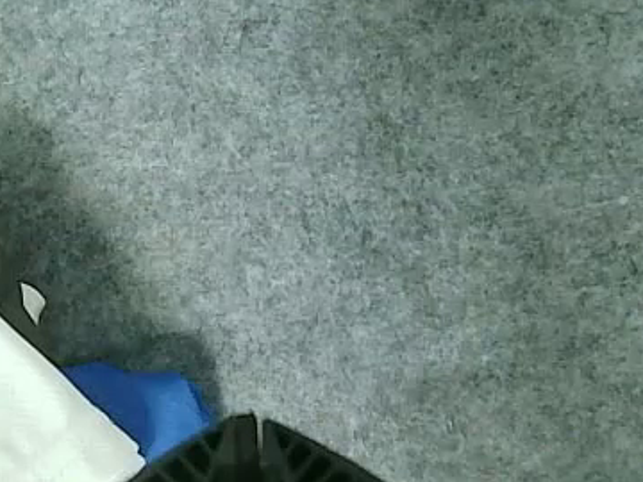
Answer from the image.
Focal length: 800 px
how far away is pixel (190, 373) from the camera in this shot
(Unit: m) about 0.255 m
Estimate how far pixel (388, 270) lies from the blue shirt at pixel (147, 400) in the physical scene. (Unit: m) about 0.083 m
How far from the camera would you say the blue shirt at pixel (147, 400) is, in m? about 0.229 m
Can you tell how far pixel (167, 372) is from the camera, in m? about 0.255 m
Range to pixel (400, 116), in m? about 0.250 m
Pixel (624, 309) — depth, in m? about 0.250 m
